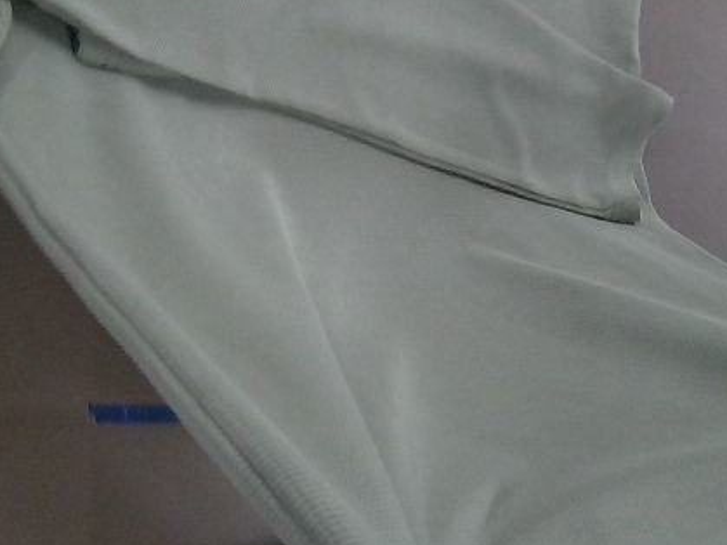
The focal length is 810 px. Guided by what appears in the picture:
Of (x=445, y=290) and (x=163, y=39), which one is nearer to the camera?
(x=163, y=39)

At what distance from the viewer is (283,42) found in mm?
438

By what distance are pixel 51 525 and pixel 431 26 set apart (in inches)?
13.55

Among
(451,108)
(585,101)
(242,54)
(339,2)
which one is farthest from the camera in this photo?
(585,101)

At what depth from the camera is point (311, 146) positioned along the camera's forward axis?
1.489ft

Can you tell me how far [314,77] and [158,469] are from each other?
22.6 cm

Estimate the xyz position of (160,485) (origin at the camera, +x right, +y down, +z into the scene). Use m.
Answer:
(-0.104, 0.109, 0.415)

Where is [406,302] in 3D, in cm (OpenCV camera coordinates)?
(2.5, 1.7, 46.0)

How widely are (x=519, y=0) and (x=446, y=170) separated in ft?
0.416

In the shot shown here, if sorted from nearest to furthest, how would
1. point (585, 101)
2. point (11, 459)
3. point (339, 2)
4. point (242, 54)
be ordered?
point (11, 459) → point (242, 54) → point (339, 2) → point (585, 101)

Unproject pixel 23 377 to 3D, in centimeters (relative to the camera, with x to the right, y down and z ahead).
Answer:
(-16.3, 5.0, 39.0)

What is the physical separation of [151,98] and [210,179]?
0.162 ft

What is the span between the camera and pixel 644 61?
59.8cm

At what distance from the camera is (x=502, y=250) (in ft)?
1.629

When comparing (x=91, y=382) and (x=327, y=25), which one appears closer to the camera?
(x=91, y=382)

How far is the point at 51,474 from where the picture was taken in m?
0.393

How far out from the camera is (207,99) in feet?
1.387

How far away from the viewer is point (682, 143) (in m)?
0.613

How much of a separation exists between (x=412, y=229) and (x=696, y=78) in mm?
304

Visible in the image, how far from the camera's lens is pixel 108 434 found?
0.406 metres

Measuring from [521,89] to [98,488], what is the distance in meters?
0.344

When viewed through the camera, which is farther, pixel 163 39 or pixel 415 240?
pixel 415 240

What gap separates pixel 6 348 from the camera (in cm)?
38.6
